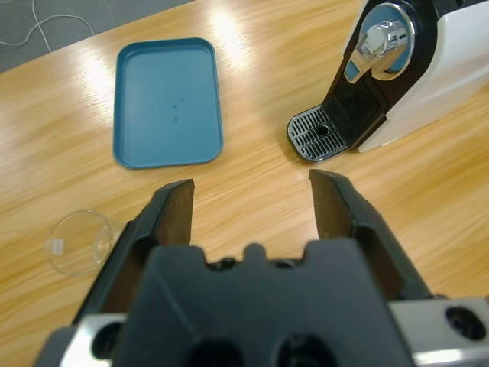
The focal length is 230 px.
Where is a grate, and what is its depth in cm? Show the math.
Location: (315, 137)
Edge pixels: (300, 113), (328, 157)
Apparent span = sqrt((328 - 300)^2 + (157 - 113)^2) = 52 px
True span: about 8.0 cm
Depth = focal length * true span / apparent span = 230 * 8.0 / 52 = 35.4 cm
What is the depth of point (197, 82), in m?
0.385
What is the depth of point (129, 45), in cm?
39.0
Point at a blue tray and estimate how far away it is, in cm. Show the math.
Location: (166, 110)
Edge pixels: (114, 107), (219, 98)
Apparent span = sqrt((219 - 114)^2 + (107 - 98)^2) = 105 px
True span: about 17.0 cm
Depth = focal length * true span / apparent span = 230 * 17.0 / 105 = 37.2 cm
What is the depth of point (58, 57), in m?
0.396
